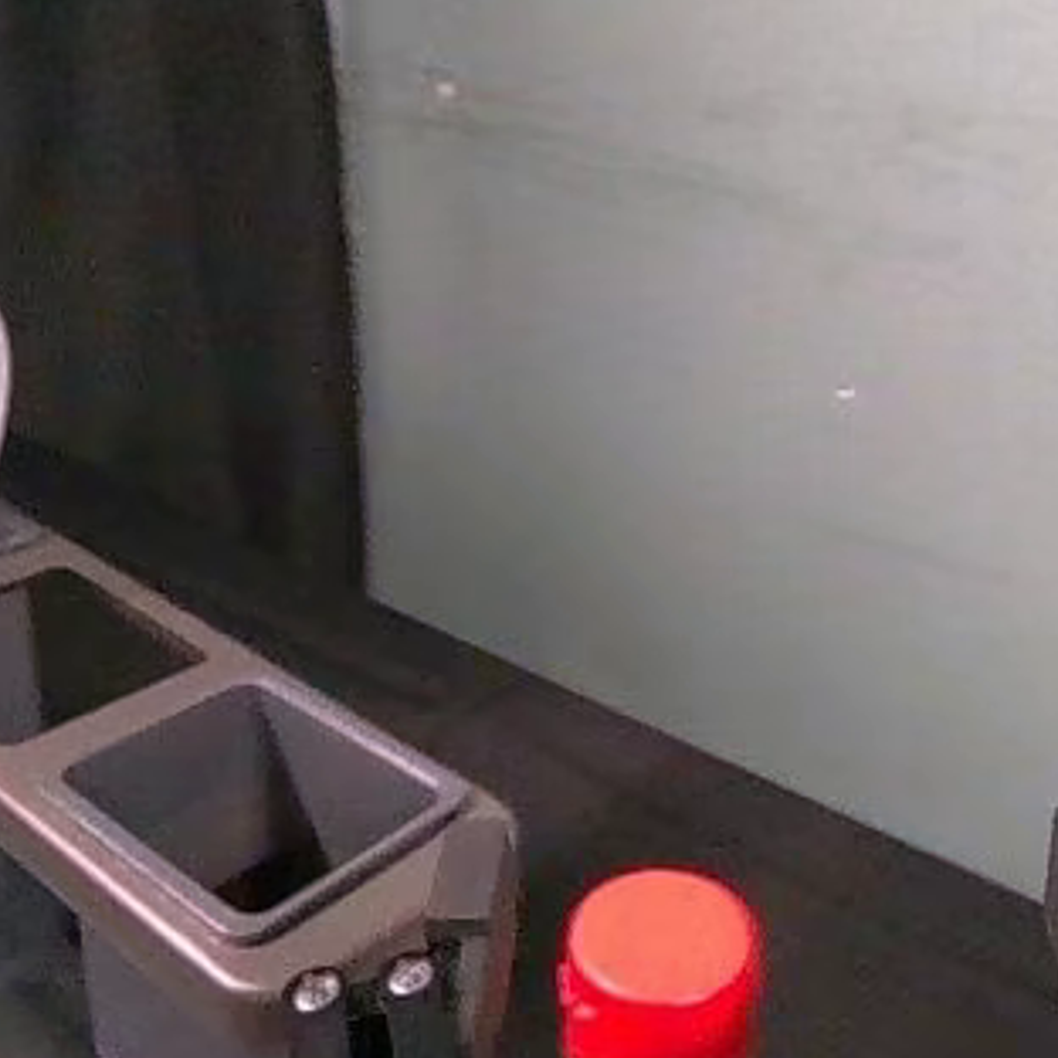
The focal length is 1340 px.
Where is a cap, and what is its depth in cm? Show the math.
Location: (659, 974)
Endpoints: (561, 991), (757, 991)
Apparent span = 757 − 561 = 196 px
Actual span ≈ 2.9 cm
Distance = focal length × actual span ÷ apparent span = 1340 × 2.9 ÷ 196 = 19.8 cm
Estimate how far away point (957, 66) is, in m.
0.705
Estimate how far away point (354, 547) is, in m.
1.050
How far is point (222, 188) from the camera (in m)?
0.938
